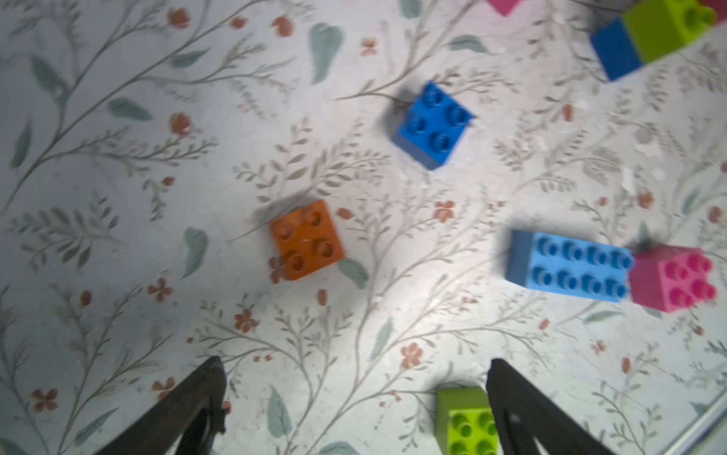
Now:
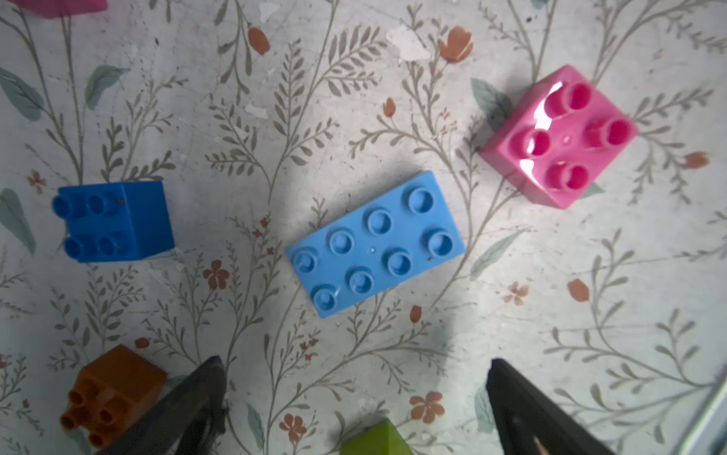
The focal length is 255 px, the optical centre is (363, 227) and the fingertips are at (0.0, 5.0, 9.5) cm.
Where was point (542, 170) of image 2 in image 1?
[671, 288]
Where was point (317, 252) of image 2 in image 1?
[554, 248]
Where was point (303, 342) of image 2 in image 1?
[465, 297]
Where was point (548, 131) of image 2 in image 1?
[688, 273]
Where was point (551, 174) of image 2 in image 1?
[674, 293]
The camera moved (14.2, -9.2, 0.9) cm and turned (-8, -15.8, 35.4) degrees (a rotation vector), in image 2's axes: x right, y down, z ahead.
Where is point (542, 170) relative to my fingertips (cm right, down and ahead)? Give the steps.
Match in image 1: (671, 288)
Lens distortion: small
With the camera's turn undone = (671, 288) rotated by (8, 15.8, -35.4) degrees = (906, -60)
Parallax in x = 906 - 542 = 364 px
Pixels from centre = 906 - 363 = 543 px
Depth = (focal length * move right - pixels from centre * move ahead) / parallax = (255 * 14.2 - 543 * 0.9) / 364 = (3621 - 488.7) / 364 = 3132.3 / 364 = 8.6 cm
Right of the camera = (x - centre x) * depth / focal length = (542 - 363) * 8.6 / 255 = 6.0 cm
Down from the camera = (y - centre y) * depth / focal length = (170 - 227) * 8.6 / 255 = -1.9 cm
Offset = (right, down, depth) - fingertips = (6.0, -1.9, 8.6) - (0.0, 5.0, 9.5) = (6.0, -6.9, -0.9) cm
Between the fingers? no
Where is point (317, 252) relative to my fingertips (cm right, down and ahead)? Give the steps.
Match in image 1: (554, 248)
Lens distortion: small
With the camera's turn undone = (554, 248) rotated by (8, 15.8, -35.4) degrees = (656, 34)
Parallax in x = 656 - 317 = 339 px
Pixels from centre = 656 - 363 = 293 px
Depth = (focal length * move right - pixels from centre * move ahead) / parallax = (255 * 14.2 - 293 * 0.9) / 339 = (3621 - 263.7) / 339 = 3357.3 / 339 = 9.9 cm
Right of the camera = (x - centre x) * depth / focal length = (317 - 363) * 9.9 / 255 = -1.8 cm
Down from the camera = (y - centre y) * depth / focal length = (252 - 227) * 9.9 / 255 = 1.0 cm
Offset = (right, down, depth) - fingertips = (-1.8, 1.0, 9.9) - (0.0, 5.0, 9.5) = (-1.8, -4.0, 0.4) cm
Between the fingers? no
